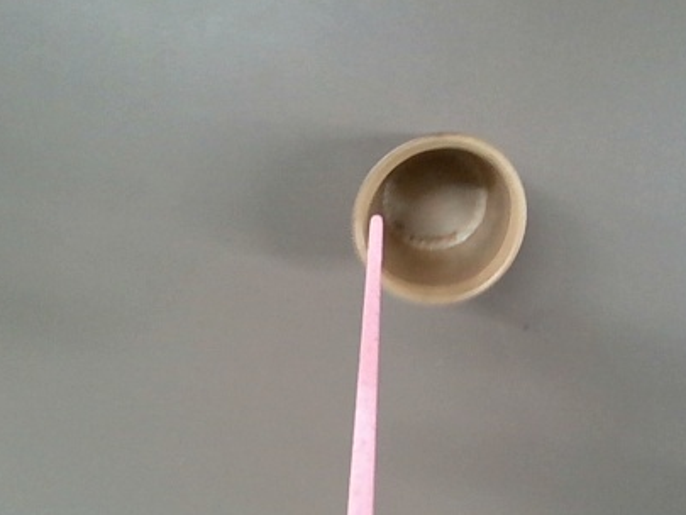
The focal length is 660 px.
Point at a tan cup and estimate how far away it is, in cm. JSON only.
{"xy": [448, 193], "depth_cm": 42.1}
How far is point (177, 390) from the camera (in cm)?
48.1
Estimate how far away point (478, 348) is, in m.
0.464
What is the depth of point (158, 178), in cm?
43.2
